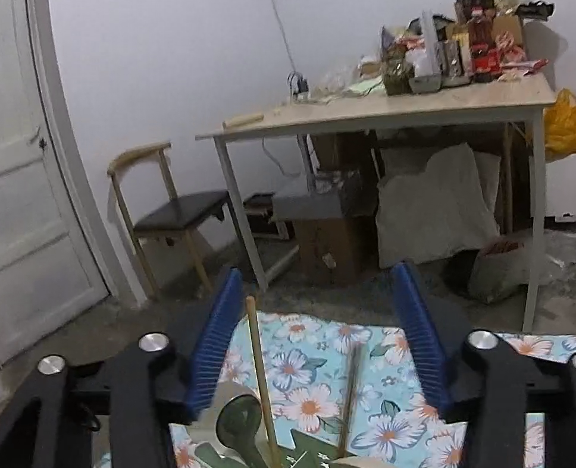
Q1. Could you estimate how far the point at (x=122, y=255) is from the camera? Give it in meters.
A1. 1.60 meters.

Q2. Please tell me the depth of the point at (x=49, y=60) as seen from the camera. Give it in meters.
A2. That's 1.24 meters.

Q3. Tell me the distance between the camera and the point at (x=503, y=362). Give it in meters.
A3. I'd say 0.07 meters.

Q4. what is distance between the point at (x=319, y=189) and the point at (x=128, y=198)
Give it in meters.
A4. Around 0.88 meters, point to point.

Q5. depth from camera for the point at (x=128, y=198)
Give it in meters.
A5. 1.59 meters or so.

